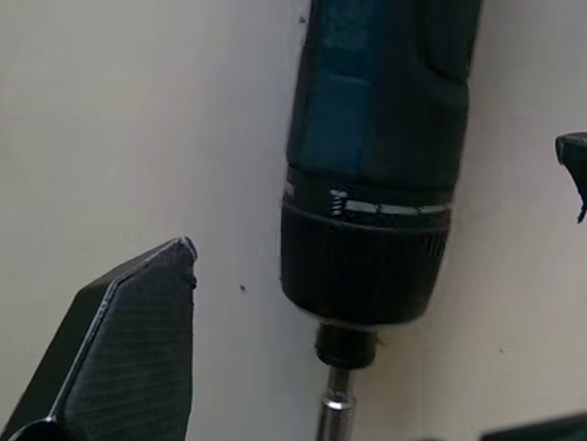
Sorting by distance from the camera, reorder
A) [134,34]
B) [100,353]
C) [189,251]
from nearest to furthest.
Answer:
[100,353], [189,251], [134,34]

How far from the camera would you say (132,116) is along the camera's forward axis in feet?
0.522

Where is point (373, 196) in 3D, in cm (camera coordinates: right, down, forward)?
(1.6, -0.5, 11.6)

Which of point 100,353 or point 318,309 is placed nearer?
point 100,353

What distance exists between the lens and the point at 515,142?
127 mm

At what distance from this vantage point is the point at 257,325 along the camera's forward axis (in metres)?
0.158

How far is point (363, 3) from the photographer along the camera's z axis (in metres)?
0.108

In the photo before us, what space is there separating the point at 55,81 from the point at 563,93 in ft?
0.445

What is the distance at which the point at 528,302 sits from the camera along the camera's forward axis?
5.24 inches

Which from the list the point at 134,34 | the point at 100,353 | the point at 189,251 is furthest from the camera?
the point at 134,34

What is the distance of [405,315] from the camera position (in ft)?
0.406

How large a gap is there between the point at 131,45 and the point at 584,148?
0.119 metres

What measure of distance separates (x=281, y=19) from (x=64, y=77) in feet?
0.219

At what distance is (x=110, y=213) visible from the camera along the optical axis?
0.549ft

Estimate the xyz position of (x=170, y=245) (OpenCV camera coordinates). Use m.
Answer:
(-0.021, 0.004, 0.102)

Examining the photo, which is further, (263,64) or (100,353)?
(263,64)

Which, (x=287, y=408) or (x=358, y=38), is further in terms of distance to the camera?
(x=287, y=408)

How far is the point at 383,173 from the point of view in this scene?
0.376ft

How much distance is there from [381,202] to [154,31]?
81 mm

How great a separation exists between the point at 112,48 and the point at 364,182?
8.6 cm

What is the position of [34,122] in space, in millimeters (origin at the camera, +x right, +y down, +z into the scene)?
(-76, -29, 169)

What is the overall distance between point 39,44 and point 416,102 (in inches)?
4.46

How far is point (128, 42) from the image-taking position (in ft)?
0.508
